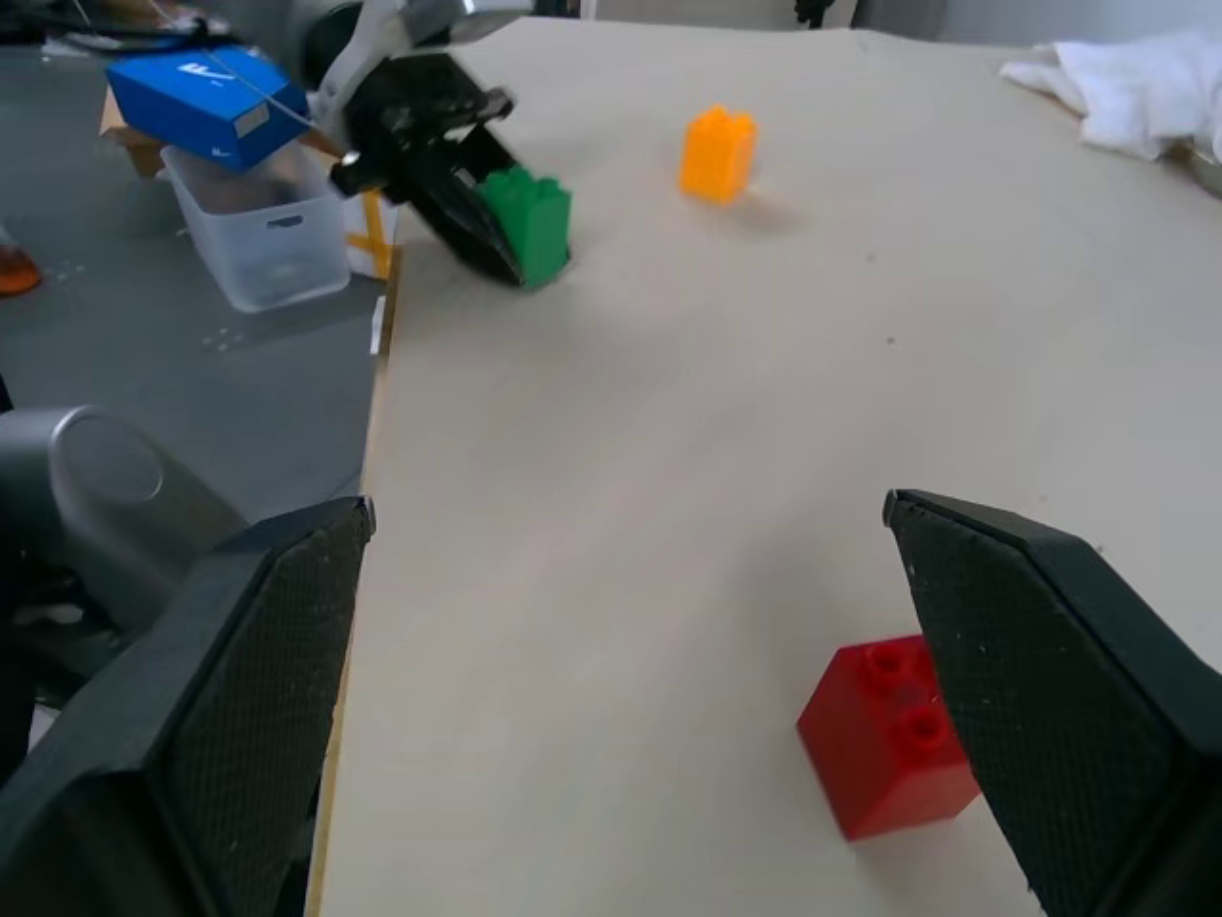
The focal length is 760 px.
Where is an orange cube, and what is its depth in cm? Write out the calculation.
Position in the image: (718, 148)
Edges: (708, 198), (727, 111)
Span in the image = √((727 - 708)² + (198 - 111)²) = 89 px
Actual span ≈ 4.7 cm
Distance from the camera = focal length · actual span / span in the image = 760 · 4.7 / 89 = 40.1 cm
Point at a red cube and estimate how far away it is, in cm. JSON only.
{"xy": [875, 730], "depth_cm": 16.1}
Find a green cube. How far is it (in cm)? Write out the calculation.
Position in the image: (531, 205)
Edges: (512, 168), (561, 265)
Span in the image = √((561 - 512)² + (265 - 168)²) = 109 px
Actual span ≈ 4.7 cm
Distance from the camera = focal length · actual span / span in the image = 760 · 4.7 / 109 = 32.8 cm
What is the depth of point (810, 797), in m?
0.183
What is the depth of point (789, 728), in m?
0.196
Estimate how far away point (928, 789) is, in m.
0.160
